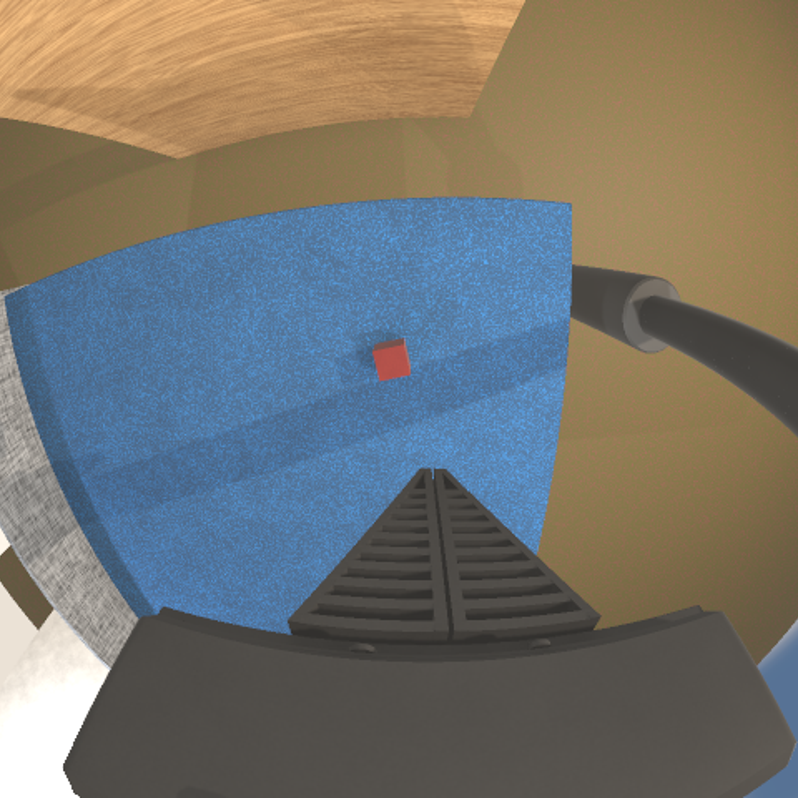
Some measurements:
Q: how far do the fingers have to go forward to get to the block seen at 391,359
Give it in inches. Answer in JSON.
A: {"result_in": 9.3}
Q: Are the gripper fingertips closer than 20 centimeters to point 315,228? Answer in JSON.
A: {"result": false}
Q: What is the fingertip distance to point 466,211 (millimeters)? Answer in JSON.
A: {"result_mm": 300}
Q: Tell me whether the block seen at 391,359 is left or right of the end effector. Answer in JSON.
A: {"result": "left"}
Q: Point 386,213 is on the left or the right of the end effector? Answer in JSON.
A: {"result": "left"}
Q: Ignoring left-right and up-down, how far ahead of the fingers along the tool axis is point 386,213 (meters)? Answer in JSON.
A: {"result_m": 0.269}
